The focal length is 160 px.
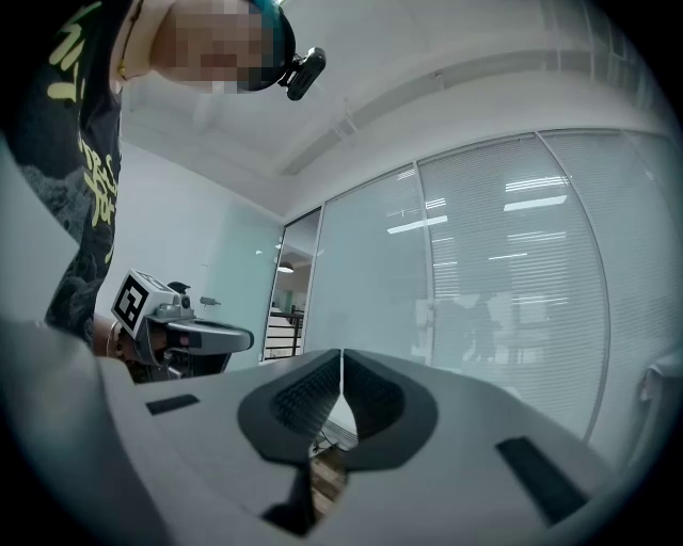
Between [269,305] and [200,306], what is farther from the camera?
[269,305]

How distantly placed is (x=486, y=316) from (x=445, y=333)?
0.682ft

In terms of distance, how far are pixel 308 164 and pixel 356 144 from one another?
924mm

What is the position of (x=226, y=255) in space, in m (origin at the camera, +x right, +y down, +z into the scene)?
(-1.316, -0.144, 1.616)

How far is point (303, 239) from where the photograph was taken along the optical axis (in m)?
1.988

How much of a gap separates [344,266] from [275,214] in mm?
1543

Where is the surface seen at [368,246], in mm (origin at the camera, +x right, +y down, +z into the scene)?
(192, -153, 1145)

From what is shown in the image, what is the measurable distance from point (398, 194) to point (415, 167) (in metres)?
0.258

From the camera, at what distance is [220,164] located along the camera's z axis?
5.365ft

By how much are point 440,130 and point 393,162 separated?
20.26 inches

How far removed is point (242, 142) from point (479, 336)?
3303 mm

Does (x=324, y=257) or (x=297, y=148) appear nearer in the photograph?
(x=324, y=257)

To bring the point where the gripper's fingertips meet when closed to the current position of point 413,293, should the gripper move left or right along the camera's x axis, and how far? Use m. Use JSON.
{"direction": "right", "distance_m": 0.408}

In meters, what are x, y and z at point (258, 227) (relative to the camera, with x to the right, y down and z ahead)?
(-1.094, -0.531, 1.955)

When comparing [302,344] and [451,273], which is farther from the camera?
[302,344]

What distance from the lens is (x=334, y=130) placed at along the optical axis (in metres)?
1.773

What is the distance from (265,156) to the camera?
2.106m

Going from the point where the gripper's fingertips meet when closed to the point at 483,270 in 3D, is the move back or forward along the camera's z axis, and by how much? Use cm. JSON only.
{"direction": "forward", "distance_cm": 52.4}

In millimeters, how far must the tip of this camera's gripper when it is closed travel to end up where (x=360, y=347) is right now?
969

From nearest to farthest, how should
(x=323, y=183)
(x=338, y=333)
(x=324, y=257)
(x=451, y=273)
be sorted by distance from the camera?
(x=451, y=273) < (x=338, y=333) < (x=324, y=257) < (x=323, y=183)

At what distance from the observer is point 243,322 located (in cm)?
165.3

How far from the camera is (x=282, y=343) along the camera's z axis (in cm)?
243.1

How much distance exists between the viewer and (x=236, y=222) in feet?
5.695

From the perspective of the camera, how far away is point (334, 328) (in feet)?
3.669

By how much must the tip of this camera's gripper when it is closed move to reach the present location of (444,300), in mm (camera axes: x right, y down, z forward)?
(523, 110, 621)

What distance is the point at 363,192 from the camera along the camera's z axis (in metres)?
1.348

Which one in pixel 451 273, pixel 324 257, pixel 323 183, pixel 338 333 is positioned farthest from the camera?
pixel 323 183
